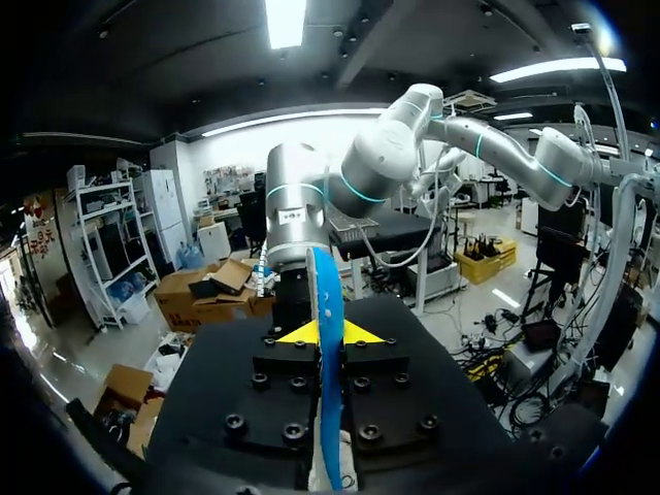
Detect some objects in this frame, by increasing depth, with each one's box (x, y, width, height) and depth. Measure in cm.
- cardboard box: [250, 297, 25, 21]; 126.7 cm
- cardboard box: [155, 262, 100, 71]; 134.0 cm
- cardboard box: [210, 259, 43, 37]; 135.8 cm
- yellow plastic crate: [455, 238, 62, 47]; 181.1 cm
- white refrigerator: [141, 170, 46, 100]; 289.1 cm
- black office chair: [237, 189, 30, 68]; 320.7 cm
- white cabinet: [198, 223, 33, 41]; 345.9 cm
- cardboard box: [198, 216, 16, 12]; 366.0 cm
- black office chair: [495, 180, 18, 26]; 503.8 cm

